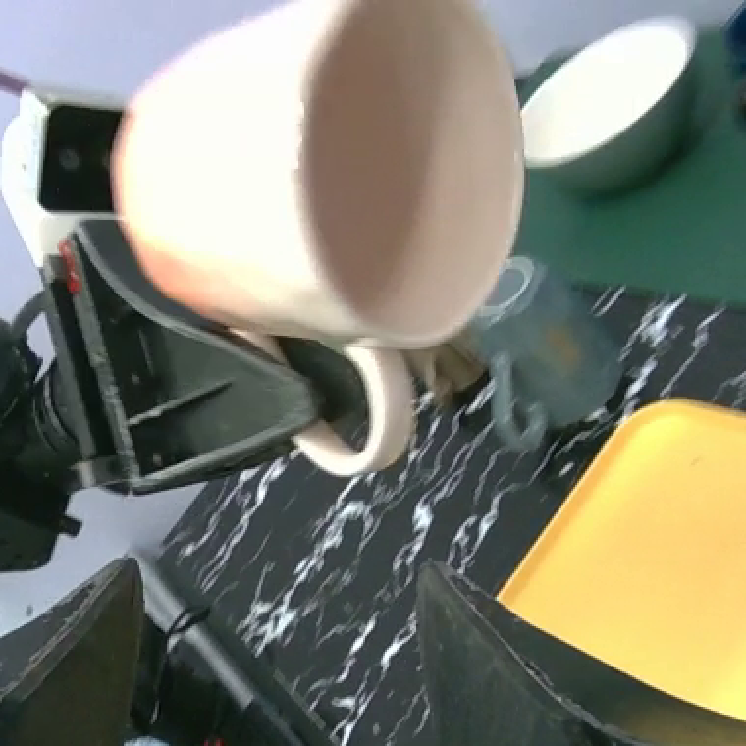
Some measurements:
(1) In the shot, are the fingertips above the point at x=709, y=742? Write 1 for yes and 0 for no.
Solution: 1
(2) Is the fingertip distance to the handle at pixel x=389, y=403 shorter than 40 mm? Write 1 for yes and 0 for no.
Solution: 0
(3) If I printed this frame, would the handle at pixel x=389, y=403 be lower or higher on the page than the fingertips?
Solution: higher
